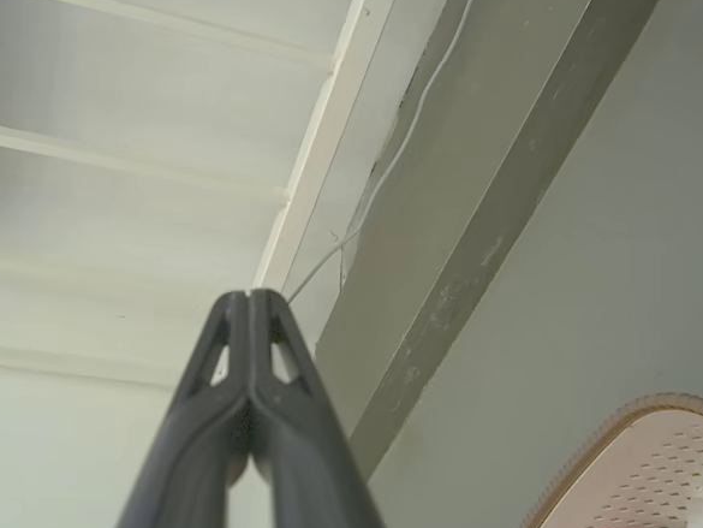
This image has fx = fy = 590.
Operator: Give the depth of the surface at (576,298) relative to the camera.
Robot: About 68.8 cm.
Operator: Give the depth of the surface at (434,504) relative to the camera.
Robot: About 84.4 cm.
Operator: Give the depth of the surface at (460,142) relative to the camera.
Robot: About 81.6 cm.
Operator: Give the depth of the surface at (620,236) relative to the camera.
Robot: About 65.2 cm.
Operator: Give the depth of the surface at (566,64) relative to the camera.
Robot: About 67.2 cm.
Operator: Give the depth of the surface at (365,141) relative to the camera.
Robot: About 105.3 cm.
Operator: Report the depth value at the surface at (228,89).
Robot: About 97.4 cm.
Operator: Based on this photo, what's the distance between the surface at (228,89) and the surface at (365,141)?
Robot: About 25.4 cm.
